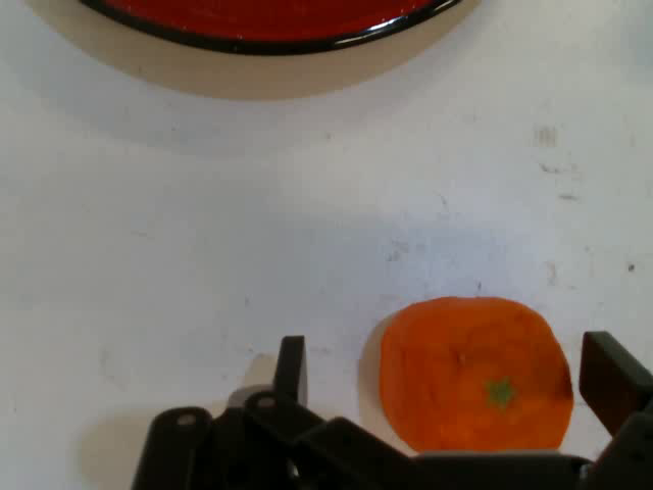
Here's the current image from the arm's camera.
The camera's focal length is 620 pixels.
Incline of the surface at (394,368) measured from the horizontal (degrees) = 75
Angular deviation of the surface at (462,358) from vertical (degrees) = 88
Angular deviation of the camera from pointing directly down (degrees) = 10
